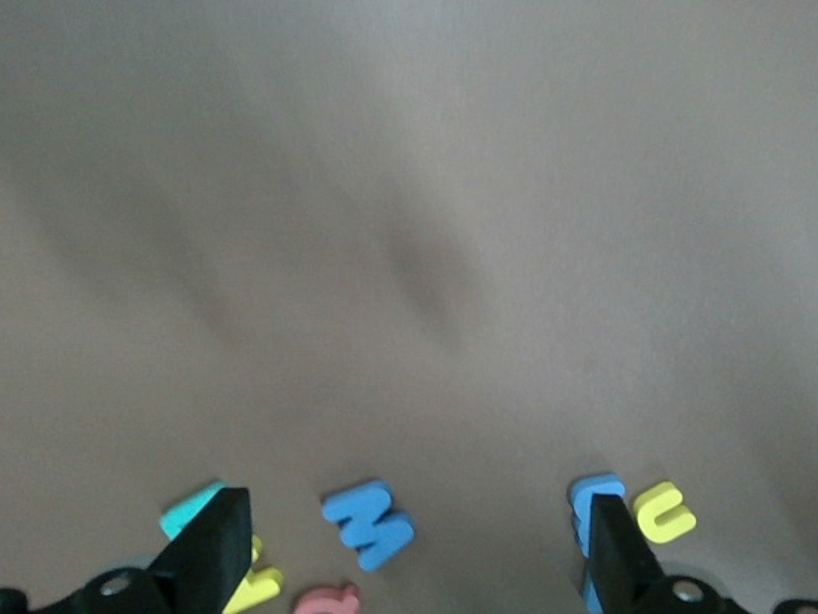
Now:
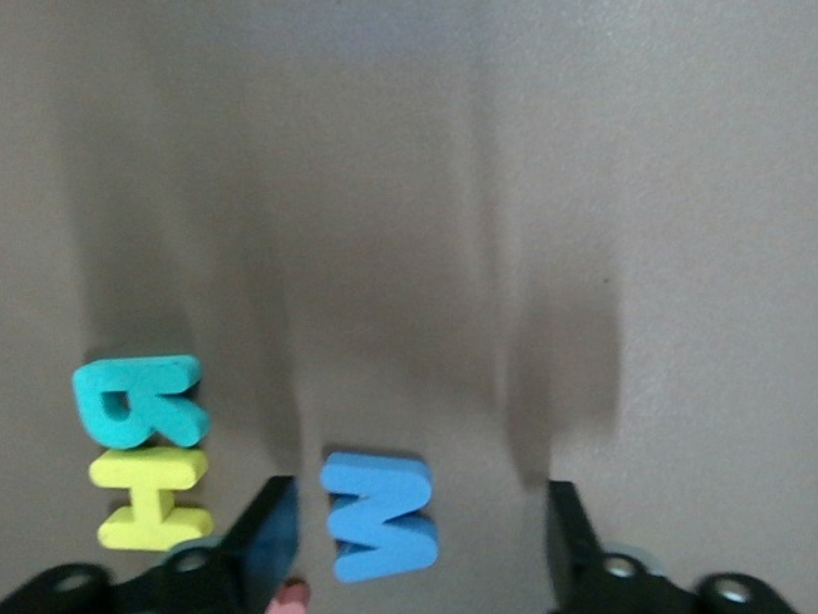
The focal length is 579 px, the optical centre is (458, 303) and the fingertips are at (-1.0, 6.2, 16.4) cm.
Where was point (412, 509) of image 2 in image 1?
[386, 509]
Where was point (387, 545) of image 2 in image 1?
[382, 537]
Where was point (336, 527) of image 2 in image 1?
[347, 539]
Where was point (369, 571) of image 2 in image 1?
[380, 558]
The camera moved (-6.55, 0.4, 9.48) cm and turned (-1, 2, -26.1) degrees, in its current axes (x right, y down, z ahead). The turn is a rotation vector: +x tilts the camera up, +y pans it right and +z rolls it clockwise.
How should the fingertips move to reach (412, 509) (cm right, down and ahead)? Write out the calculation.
In image 1: (386, 509)
Lens distortion: small
With the camera's turn undone = (386, 509) rotated by (1, -2, 26.1) degrees = (285, 442)
Shift in x = 285 - 412 = -127 px
Pixels from centre = 285 - 458 = -173 px
Depth = (focal length * move right - pixels from centre * move ahead) / shift = (579 * (-6.55) - (-173) * 9.48) / (-127) = (-3792.45 - (-1640.04)) / (-127) = -2152.41 / (-127) = 16.9 cm
Right of the camera = (x - centre x) * depth / focal length = (412 - 458) * 16.9 / 579 = -1.3 cm
Down from the camera = (y - centre y) * depth / focal length = (509 - 303) * 16.9 / 579 = 6.0 cm
Offset = (right, down, depth) - fingertips = (-1.3, 6.0, 16.9) - (-1.0, 6.2, 16.4) = (-0.3, -0.2, 0.5) cm
Would the fingertips close on that exact spot? yes
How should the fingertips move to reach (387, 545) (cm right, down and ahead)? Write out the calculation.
In image 1: (382, 537)
Lens distortion: small
With the camera's turn undone = (382, 537) rotated by (1, -2, 26.1) degrees = (269, 466)
Shift in x = 269 - 387 = -118 px
Pixels from centre = 269 - 458 = -189 px
Depth = (focal length * move right - pixels from centre * move ahead) / shift = (579 * (-6.55) - (-189) * 9.48) / (-118) = (-3792.45 - (-1791.72)) / (-118) = -2000.73 / (-118) = 17.0 cm
Right of the camera = (x - centre x) * depth / focal length = (387 - 458) * 17.0 / 579 = -2.1 cm
Down from the camera = (y - centre y) * depth / focal length = (545 - 303) * 17.0 / 579 = 7.1 cm
Offset = (right, down, depth) - fingertips = (-2.1, 7.1, 17.0) - (-1.0, 6.2, 16.4) = (-1.1, 0.9, 0.6) cm
Would the fingertips close on that exact spot? yes
